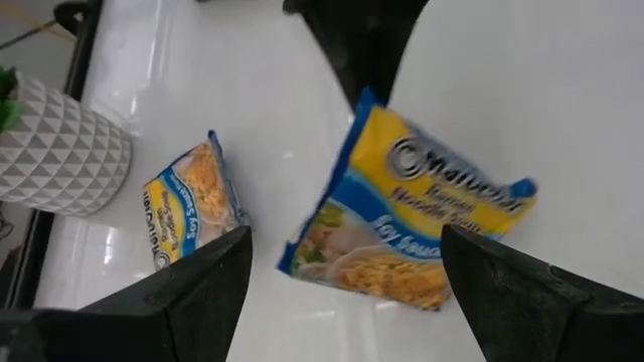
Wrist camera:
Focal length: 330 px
In gripper-forward terms, how far away is the patterned white pot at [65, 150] from the tips, in mm? Answer in JSON.
Answer: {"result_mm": 226}
Check whether the green plant at [10, 106] sits less than 900 mm away from the jaw tips. Answer in JSON.
Answer: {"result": true}
How far away is the blue-and-yellow noodle packet at [193, 210] from the hand's fingertips, in mm? Answer in JSON.
Answer: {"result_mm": 239}
The patterned white pot, left or right of the fingertips, and how much, in mm? Answer in JSON. Use signs: + is right.
Answer: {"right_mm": -277}
